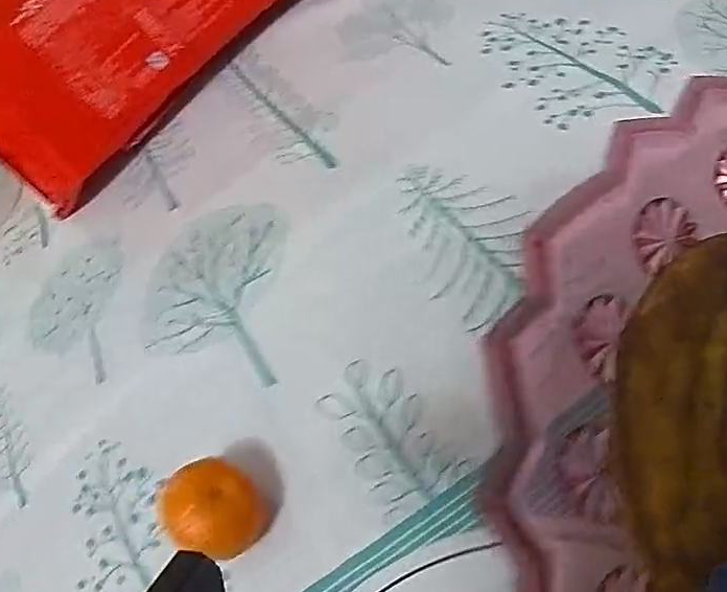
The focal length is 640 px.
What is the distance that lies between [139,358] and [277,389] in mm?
93

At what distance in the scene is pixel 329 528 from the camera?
0.236m

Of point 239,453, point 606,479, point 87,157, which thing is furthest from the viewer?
point 87,157

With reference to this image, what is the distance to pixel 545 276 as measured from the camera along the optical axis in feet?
0.597

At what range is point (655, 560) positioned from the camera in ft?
0.454

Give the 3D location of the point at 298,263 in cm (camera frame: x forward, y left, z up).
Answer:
(31.4, 3.2, 1.6)

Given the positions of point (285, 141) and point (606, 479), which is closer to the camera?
point (606, 479)

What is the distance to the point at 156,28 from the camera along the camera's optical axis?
39.7 centimetres

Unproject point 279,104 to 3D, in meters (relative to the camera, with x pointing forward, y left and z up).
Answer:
(0.394, 0.055, 0.122)

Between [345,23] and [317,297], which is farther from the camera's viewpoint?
[345,23]

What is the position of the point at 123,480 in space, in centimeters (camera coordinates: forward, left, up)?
(28.9, 11.9, -8.5)

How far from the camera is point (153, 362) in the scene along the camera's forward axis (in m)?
0.319

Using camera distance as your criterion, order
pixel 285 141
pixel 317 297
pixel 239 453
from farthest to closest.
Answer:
pixel 285 141 > pixel 317 297 > pixel 239 453

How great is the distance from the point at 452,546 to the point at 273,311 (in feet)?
0.465

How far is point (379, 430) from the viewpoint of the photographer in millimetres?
250

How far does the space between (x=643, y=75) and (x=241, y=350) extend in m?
0.244

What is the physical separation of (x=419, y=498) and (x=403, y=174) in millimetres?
163

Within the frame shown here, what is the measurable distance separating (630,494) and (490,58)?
27.2 centimetres

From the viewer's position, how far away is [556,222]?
18.7 centimetres

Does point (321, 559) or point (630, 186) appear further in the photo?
point (321, 559)

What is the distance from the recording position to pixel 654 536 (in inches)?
5.48

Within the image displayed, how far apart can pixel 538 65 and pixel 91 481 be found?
0.319 meters

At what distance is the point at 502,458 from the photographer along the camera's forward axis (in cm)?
15.7
